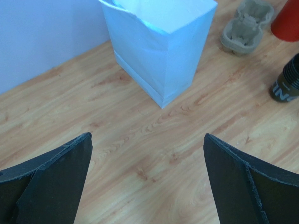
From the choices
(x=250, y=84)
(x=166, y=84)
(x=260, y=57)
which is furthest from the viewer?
(x=260, y=57)

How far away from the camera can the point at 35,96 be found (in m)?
0.58

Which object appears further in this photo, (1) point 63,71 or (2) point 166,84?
(1) point 63,71

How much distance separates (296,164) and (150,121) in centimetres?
37.6

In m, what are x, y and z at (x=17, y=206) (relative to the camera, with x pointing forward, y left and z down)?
(0.064, 0.043, 0.031)

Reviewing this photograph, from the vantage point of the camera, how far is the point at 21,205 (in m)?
0.07

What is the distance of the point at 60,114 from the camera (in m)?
0.55

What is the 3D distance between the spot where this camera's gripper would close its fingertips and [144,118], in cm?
39.7

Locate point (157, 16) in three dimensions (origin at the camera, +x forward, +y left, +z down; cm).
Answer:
(33.1, -1.2, -15.6)

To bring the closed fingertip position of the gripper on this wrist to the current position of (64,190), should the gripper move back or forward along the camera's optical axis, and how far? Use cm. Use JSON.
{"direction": "back", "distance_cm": 4.9}

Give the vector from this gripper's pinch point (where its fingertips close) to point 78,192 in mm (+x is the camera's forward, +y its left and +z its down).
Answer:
(-28, 41, 28)

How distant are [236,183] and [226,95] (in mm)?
519

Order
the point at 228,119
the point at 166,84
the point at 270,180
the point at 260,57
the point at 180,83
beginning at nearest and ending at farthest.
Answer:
the point at 270,180 → the point at 166,84 → the point at 180,83 → the point at 228,119 → the point at 260,57

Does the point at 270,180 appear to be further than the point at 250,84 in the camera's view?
No

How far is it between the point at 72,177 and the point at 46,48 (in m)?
0.55

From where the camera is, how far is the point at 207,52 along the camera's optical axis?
0.64m

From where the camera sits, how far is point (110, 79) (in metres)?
0.60

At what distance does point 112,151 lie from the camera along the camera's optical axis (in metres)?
0.51

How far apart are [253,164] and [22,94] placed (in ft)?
2.13

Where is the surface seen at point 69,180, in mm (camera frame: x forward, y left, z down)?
(105, 42, 36)

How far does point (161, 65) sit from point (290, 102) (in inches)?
16.26

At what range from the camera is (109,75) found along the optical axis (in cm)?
60.5

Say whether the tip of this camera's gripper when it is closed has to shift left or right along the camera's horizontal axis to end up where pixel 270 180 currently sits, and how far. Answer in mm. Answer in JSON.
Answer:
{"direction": "right", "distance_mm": 43}

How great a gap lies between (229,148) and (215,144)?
0.040 feet

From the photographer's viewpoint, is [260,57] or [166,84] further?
[260,57]

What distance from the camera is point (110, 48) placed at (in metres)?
0.65

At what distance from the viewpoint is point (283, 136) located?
523 millimetres
